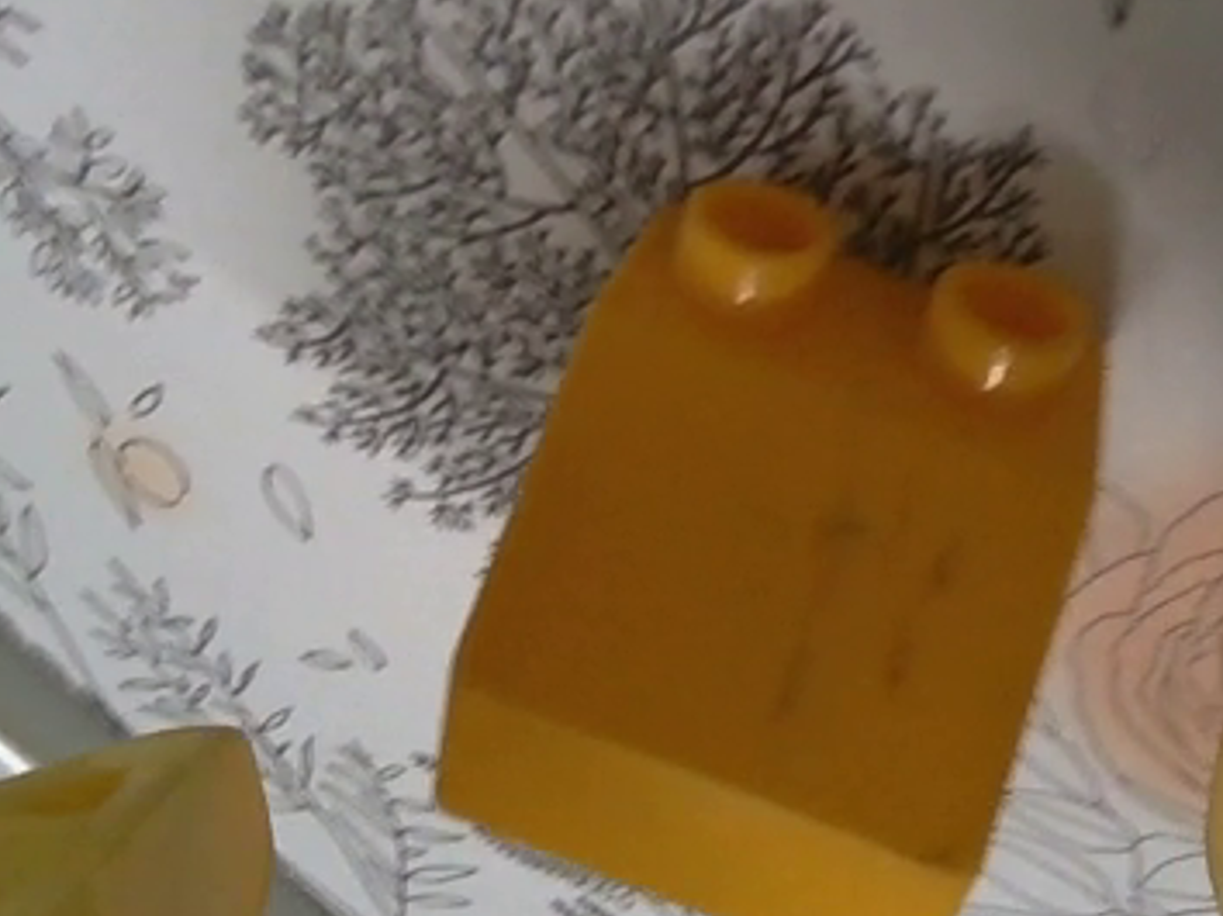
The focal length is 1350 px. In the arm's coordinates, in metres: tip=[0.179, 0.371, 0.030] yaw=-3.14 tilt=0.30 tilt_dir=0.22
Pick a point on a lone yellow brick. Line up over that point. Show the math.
Lone yellow brick: at (782, 585)
Spot straight below the gripper: (739, 782)
Gap right in the image: about 0.004 m
Gap up in the image: about 0.023 m
Image right, in the arm's axes = (cos(yaw), sin(yaw)) = (cos(-3.14), sin(-3.14)) = (-1.000, -0.002)
Image up, in the arm's axes = (-sin(yaw), cos(yaw)) = (0.002, -1.000)
Move = gap right * image right + gap up * image up = 0.004 * (-1.000, -0.002) + 0.023 * (0.002, -1.000) = (-0.004, -0.023) m
New position = tip + move = (0.179, 0.371) + (-0.004, -0.023) = (0.175, 0.348) m
Length of the move = sqrt((-0.004)^2 + (-0.023)^2) = 0.023 m
Lined up already (within 0.02 m)? 0.023 >= 0.02, so no
